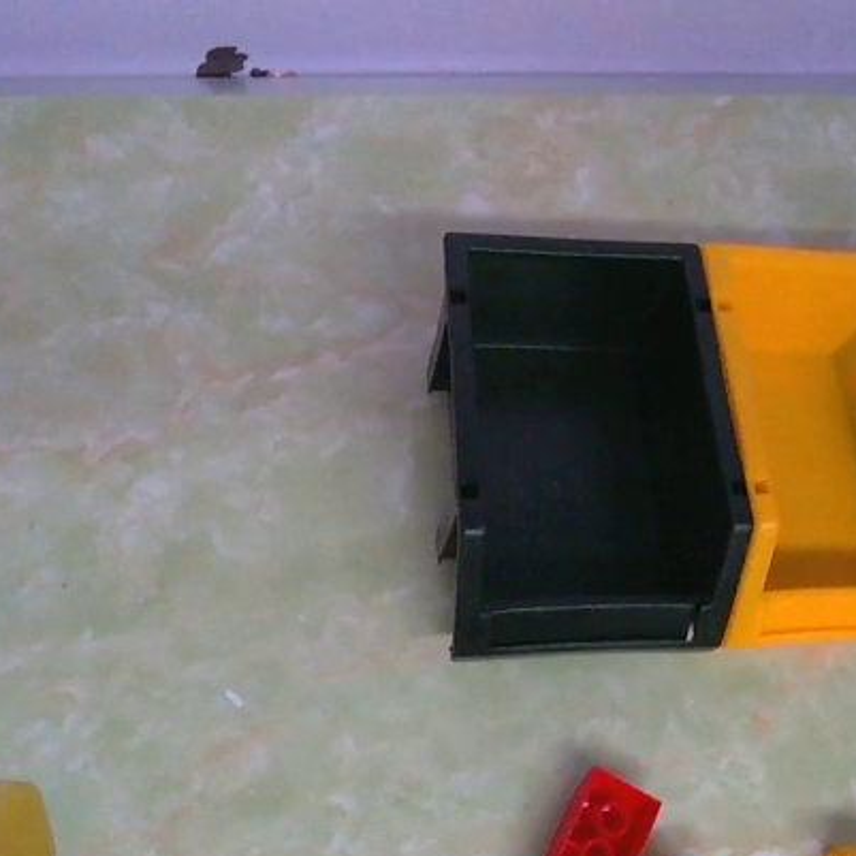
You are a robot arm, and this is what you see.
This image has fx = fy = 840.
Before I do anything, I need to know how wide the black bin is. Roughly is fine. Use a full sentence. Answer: To fit around the black bin, the fingers should spread 12 centimeters.
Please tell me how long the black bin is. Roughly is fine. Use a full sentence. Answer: Lengthwise, the black bin comes in at around 18 centimeters.
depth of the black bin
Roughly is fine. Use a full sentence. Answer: The black bin sits 43 centimeters from the camera.
